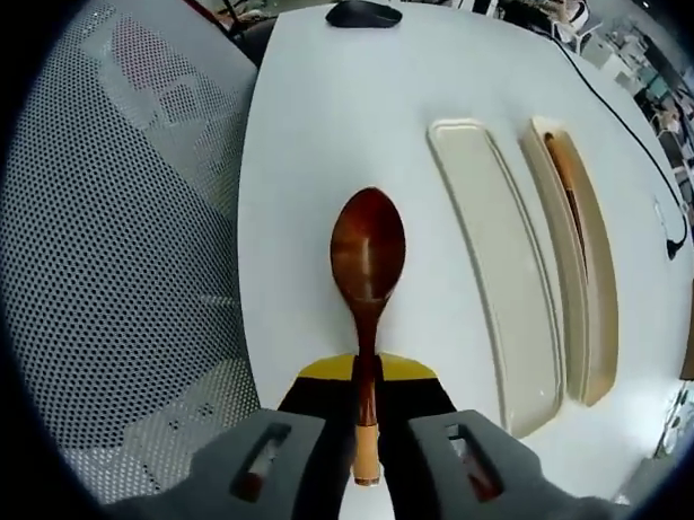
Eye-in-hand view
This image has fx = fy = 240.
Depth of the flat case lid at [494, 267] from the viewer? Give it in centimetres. ~12.8 cm
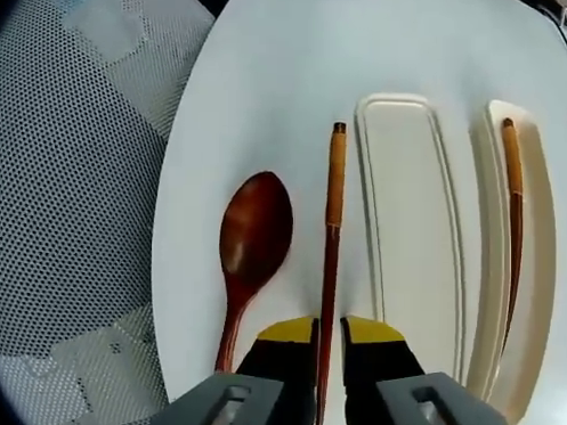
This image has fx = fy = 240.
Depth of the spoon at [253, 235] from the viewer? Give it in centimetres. ~12.5 cm
